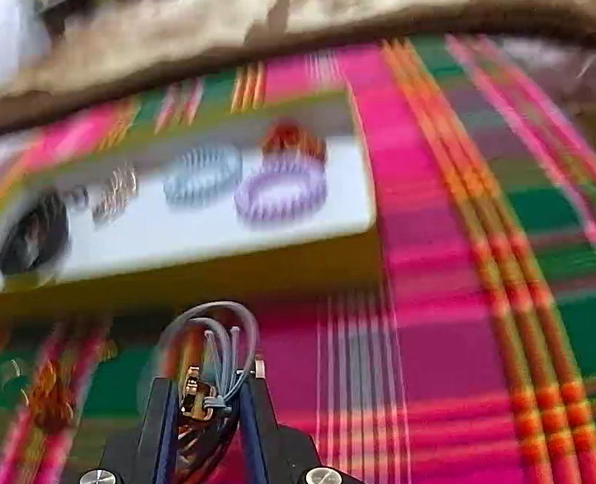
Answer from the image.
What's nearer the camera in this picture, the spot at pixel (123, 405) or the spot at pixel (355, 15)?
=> The spot at pixel (123, 405).
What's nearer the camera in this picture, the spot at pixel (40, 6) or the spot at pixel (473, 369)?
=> The spot at pixel (473, 369).
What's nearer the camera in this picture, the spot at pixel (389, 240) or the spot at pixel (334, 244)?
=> The spot at pixel (334, 244).
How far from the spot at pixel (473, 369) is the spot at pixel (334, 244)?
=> 7.3 cm.
